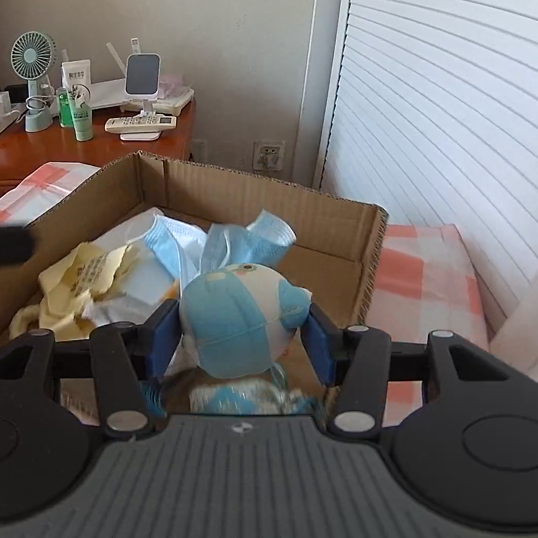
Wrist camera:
Is the round blue plush toy too wide to go between the gripper's fingers at their full opening of 3 inches?
A. Yes B. No
B
Which side of the image would the cardboard box @ (333, 256) move toward on its way to the yellow cloth @ (89, 272), the left or the right?
A. right B. left
B
Does sliding the round blue plush toy across to the cardboard box @ (333, 256) bring it closer to the camera or take it farther from the camera?
A. closer B. farther
B
is the yellow cloth @ (89, 272) closer to the camera than the round blue plush toy or farther? pick one please
A. farther B. closer
A
